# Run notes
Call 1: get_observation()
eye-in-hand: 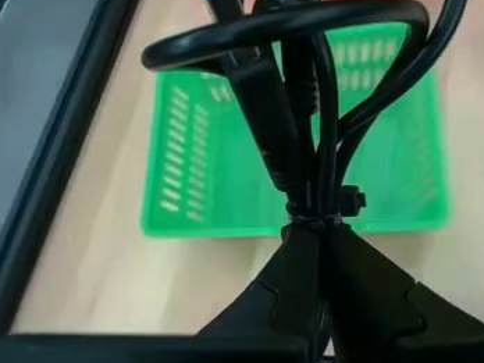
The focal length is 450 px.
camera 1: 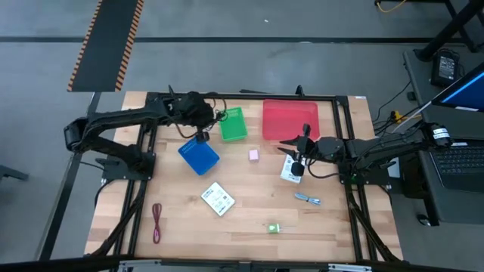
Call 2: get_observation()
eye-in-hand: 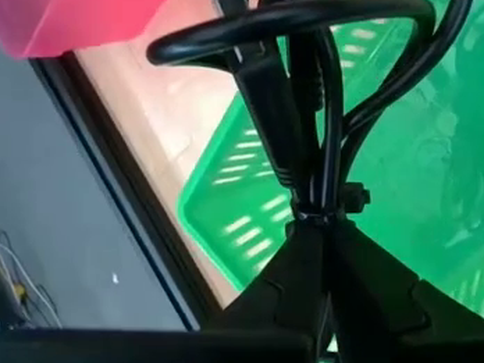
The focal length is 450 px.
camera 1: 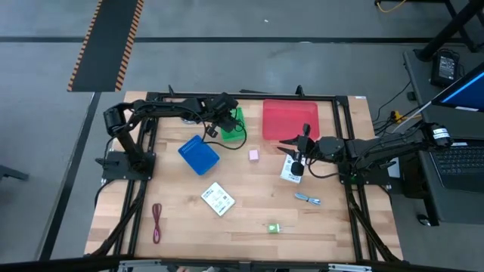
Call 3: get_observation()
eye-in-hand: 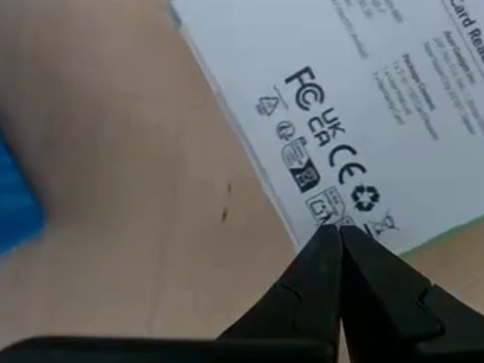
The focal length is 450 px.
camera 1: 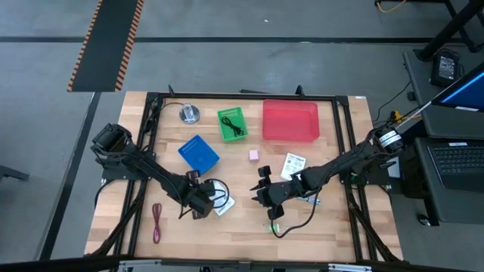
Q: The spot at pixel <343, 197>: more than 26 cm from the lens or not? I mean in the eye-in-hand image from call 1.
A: No.
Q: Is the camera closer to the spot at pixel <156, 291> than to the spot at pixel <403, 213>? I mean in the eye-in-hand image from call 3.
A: No.
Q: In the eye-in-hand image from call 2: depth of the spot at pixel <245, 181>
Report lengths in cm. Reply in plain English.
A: The distance between the camera and the spot at pixel <245, 181> comes out to 19.8 cm.
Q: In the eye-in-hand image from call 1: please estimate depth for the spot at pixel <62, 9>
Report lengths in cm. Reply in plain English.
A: The distance between the camera and the spot at pixel <62, 9> comes out to 147.7 cm.
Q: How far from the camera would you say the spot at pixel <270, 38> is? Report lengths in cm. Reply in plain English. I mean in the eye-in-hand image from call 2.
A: The range from the camera to the spot at pixel <270, 38> is 8.0 cm.
